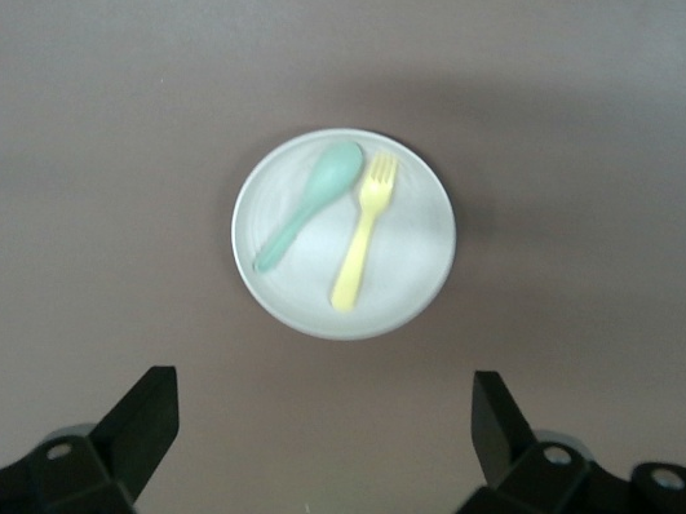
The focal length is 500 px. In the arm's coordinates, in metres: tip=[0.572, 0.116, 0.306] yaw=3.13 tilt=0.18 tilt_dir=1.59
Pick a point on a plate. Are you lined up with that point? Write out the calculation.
Plate: at (343, 234)
Spot straight below the gripper: (343, 193)
Gap right in the picture ≈ -0.002 m
Gap up in the picture ≈ -0.044 m
Picture right, in the arm's axes = (cos(yaw), sin(yaw)) = (cos(3.13), sin(3.13)) = (-1.000, 0.012)
Picture up, in the arm's axes = (-sin(yaw), cos(yaw)) = (-0.012, -1.000)
Move = gap right * picture right + gap up * picture up = -0.002 * (-1.000, 0.012) + (-0.044) * (-0.012, -1.000) = (0.003, 0.044) m
Target = tip + move = (0.572, 0.116) + (0.003, 0.044) = (0.575, 0.160) m
Distance to move = sqrt(0.003^2 + 0.044^2) = 0.044 m
Lined up (within 0.02 m)? 0.044 >= 0.02, so no
